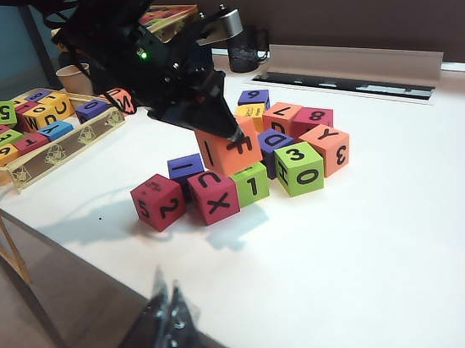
Should you shift left or right to be lined up with the lime green block at (x=251, y=181)?

right

How far ahead of your fingertips is the lime green block at (x=251, y=181), counting only the way the gripper faces? No need to be exact.

356 millimetres

